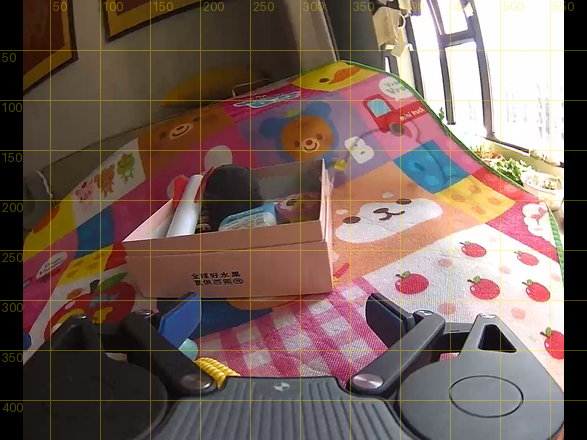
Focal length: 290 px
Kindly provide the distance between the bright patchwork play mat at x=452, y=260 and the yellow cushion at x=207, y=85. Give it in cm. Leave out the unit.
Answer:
102.5
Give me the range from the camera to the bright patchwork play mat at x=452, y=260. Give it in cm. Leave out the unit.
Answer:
24.7
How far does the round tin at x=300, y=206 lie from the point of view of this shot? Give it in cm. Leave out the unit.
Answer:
31.3
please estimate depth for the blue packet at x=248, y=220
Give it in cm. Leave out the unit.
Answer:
29.5
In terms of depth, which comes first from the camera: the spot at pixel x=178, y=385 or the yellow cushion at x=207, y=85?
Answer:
spot at pixel x=178, y=385
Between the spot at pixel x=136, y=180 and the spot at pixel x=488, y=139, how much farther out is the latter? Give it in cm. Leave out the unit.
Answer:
161.7
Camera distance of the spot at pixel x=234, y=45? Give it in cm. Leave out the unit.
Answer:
112.9
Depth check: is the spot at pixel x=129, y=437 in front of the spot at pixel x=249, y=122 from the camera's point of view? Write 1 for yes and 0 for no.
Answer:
1
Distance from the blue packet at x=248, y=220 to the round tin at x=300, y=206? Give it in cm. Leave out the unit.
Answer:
5.8
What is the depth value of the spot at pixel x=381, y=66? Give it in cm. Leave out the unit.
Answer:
96.0
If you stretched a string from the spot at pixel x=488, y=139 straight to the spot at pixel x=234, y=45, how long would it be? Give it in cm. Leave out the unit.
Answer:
223.7
